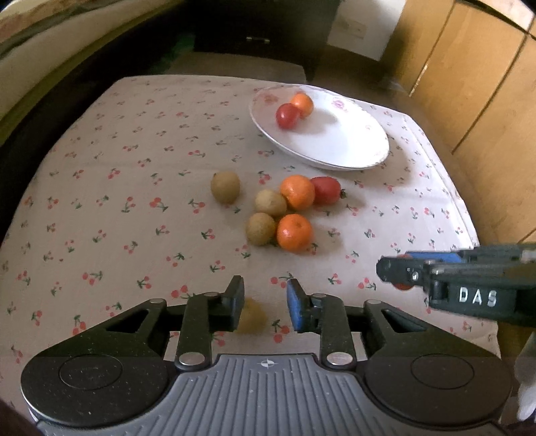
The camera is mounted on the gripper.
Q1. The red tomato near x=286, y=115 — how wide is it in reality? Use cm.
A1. 3.1 centimeters.

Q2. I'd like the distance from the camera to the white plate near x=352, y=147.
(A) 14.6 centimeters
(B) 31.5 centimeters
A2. B

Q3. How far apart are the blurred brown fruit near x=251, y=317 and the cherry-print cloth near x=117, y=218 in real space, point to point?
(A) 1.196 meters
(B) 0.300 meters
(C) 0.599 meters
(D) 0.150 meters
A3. D

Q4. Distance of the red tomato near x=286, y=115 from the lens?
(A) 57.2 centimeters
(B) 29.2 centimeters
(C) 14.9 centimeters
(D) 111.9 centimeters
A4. B

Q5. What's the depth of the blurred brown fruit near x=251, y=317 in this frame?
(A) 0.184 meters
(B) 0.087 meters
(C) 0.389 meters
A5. A

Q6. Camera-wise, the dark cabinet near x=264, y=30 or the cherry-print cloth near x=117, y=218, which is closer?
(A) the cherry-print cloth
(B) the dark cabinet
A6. A

